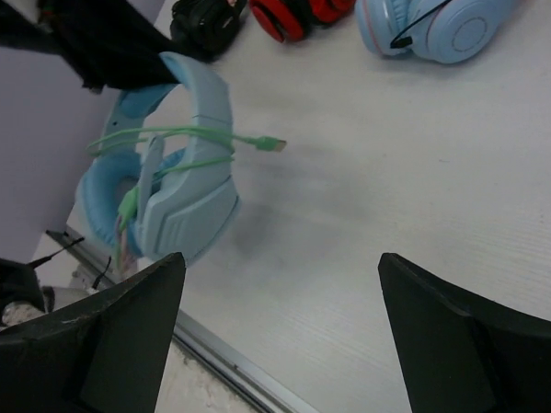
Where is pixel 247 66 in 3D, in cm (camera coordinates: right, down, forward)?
(-4.3, -22.0, 56.8)

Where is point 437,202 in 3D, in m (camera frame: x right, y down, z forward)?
(0.155, -0.003, 0.341)

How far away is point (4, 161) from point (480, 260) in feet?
2.707

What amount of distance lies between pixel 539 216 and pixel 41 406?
345 millimetres

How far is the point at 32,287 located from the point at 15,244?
1.080 ft

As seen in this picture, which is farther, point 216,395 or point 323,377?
point 216,395

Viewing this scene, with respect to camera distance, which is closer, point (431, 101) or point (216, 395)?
point (431, 101)

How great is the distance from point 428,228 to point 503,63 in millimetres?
177

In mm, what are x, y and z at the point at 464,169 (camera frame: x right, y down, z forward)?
(179, -35, 335)

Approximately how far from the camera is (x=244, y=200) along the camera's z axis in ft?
1.608

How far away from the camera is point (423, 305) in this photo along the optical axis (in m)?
0.103

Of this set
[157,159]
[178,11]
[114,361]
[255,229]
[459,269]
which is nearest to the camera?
[114,361]

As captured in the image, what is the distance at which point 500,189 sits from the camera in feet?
1.026

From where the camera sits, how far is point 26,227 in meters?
0.769

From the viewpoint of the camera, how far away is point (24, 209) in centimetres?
75.7

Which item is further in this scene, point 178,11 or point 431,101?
point 178,11

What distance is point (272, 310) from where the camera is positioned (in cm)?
41.5

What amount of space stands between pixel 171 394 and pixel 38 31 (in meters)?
0.421

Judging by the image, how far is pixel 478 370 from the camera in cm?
7.4

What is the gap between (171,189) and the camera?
0.981 feet

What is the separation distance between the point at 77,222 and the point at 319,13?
2.021 ft

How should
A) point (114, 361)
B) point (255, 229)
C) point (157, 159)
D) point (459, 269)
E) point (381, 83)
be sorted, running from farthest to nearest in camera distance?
1. point (255, 229)
2. point (381, 83)
3. point (459, 269)
4. point (157, 159)
5. point (114, 361)

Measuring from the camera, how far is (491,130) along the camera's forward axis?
1.085 ft
